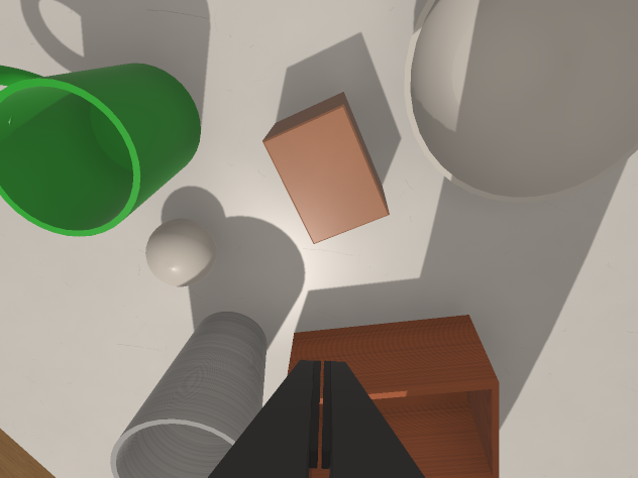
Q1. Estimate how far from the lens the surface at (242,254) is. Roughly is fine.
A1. 31 cm

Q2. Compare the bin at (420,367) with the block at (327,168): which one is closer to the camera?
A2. the block

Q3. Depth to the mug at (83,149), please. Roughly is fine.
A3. 26 cm

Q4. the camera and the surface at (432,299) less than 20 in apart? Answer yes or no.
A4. yes

